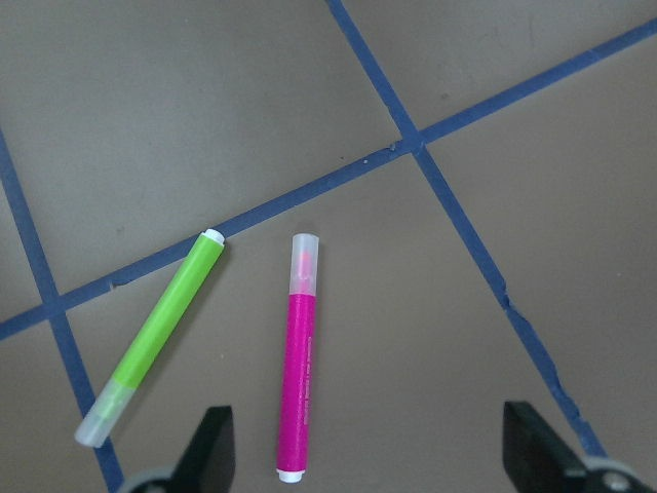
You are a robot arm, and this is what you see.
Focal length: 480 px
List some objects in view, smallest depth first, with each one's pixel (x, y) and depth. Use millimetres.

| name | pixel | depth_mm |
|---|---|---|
| pink marker | [294, 423] | 255 |
| green marker | [134, 365] | 260 |

